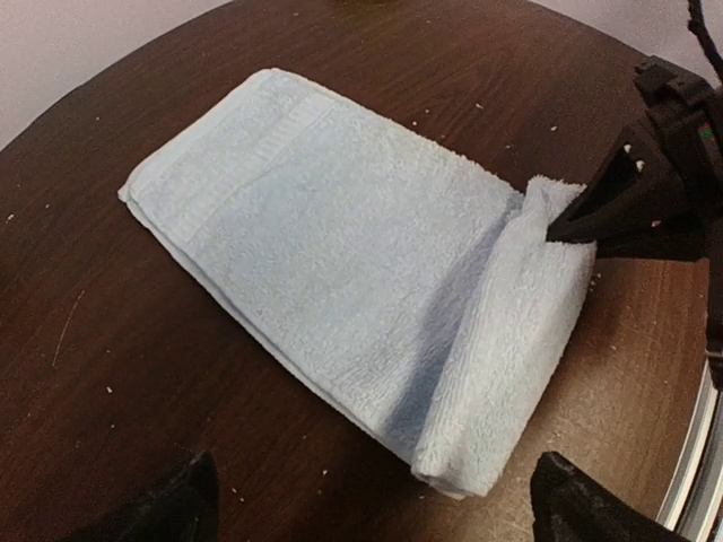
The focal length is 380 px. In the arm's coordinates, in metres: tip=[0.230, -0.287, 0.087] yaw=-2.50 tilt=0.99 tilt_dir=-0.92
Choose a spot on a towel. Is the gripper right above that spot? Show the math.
Towel: at (398, 277)
Spot straight below the gripper: (375, 486)
Error right in the picture ≈ 0.012 m
Error up in the picture ≈ 0.105 m
Picture right, in the arm's axes = (cos(yaw), sin(yaw)) = (cos(-2.50), sin(-2.50)) = (-0.801, -0.598)
Picture up, in the arm's axes = (-sin(yaw), cos(yaw)) = (0.598, -0.801)
Move = error right × picture right + error up × picture up = 0.012 × (-0.801, -0.598) + 0.105 × (0.598, -0.801) = (0.053, -0.091) m
Goal = tip + move = (0.230, -0.287) + (0.053, -0.091) = (0.283, -0.378) m
Length of the move = √(0.053² + (-0.091)²) = 0.105 m
Lined up (within 0.02 m)? 0.105 ≥ 0.02, so no
